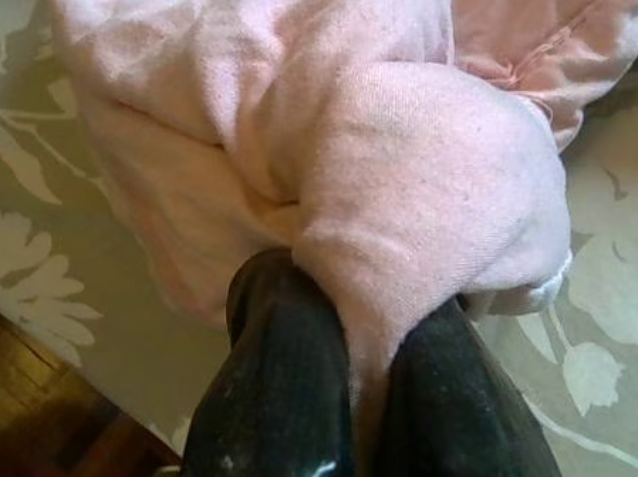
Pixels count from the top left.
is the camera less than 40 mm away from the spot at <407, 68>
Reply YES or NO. NO.
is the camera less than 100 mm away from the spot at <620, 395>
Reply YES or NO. NO.
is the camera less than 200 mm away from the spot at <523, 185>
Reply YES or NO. YES.
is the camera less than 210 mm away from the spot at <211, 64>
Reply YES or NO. YES.
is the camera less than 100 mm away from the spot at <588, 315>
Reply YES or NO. NO.
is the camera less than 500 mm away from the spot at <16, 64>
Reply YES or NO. YES.
